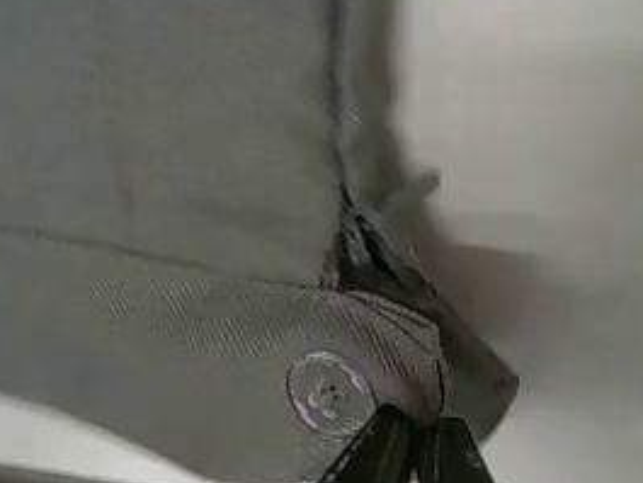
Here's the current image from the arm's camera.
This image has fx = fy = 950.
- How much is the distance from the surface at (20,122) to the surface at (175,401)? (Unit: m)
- Straight line: 0.065 m.
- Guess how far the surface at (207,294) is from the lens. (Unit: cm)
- I'd say 18.4 cm.
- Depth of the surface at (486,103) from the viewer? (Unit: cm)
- 14.9 cm or so.
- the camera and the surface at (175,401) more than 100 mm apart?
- yes
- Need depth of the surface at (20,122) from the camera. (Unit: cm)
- Roughly 18.4 cm from the viewpoint.
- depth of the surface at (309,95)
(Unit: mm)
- Close to 152 mm.
